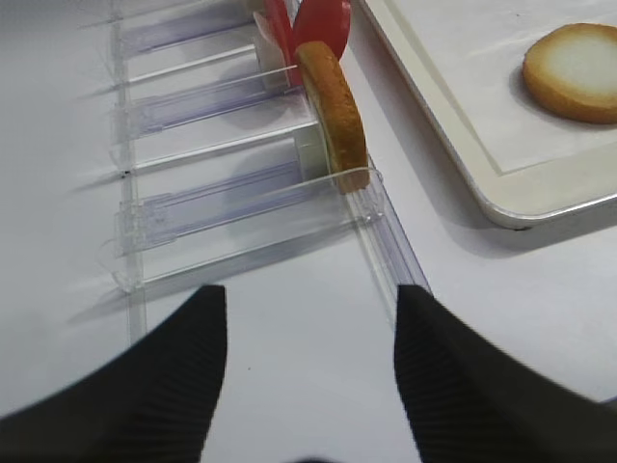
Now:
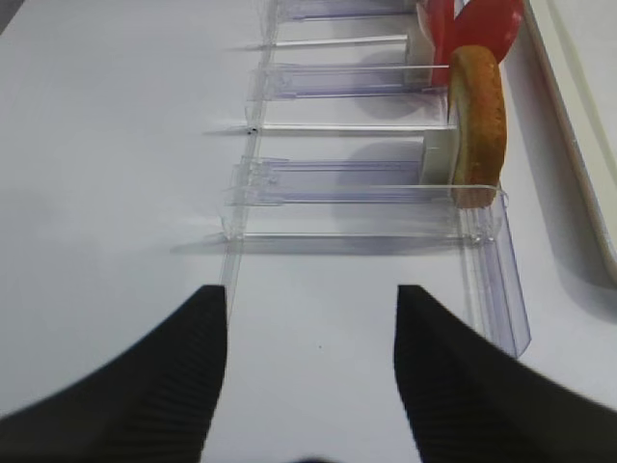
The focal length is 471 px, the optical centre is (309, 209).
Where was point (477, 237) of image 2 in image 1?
[368, 216]
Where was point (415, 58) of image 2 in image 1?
[268, 64]
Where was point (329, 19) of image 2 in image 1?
[177, 44]
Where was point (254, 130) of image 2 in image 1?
[128, 173]
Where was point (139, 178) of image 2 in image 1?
[12, 257]
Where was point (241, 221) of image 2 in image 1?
[136, 269]
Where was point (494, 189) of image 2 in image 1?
[366, 169]
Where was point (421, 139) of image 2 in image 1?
[293, 139]
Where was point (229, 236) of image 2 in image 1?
[128, 289]
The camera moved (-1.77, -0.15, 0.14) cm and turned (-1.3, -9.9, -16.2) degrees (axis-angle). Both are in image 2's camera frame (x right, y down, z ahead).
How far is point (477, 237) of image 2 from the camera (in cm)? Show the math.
Same point in image 1: (368, 216)
Lens distortion: small
Without the rotation = (368, 216) rotated by (1.3, 9.9, 16.2) degrees = (449, 234)
Disparity in x = 449 - 477 = -28 px
Pixels from centre = 449 - 309 = 140 px
Depth = (focal length * move right - pixels from centre * move ahead) / disparity = (471 * (-1.77) - 140 * 0.14) / (-28) = (-833.67 - 19.6) / (-28) = -853.27 / (-28) = 30.5 cm
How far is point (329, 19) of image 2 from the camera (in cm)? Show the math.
Same point in image 1: (177, 44)
Lens distortion: small
Without the rotation = (177, 44) rotated by (1.3, 9.9, 16.2) degrees = (311, 18)
Disparity in x = 311 - 329 = -18 px
Pixels from centre = 311 - 309 = 2 px
Depth = (focal length * move right - pixels from centre * move ahead) / disparity = (471 * (-1.77) - 2 * 0.14) / (-18) = (-833.67 - 0.28) / (-18) = -833.95 / (-18) = 46.3 cm
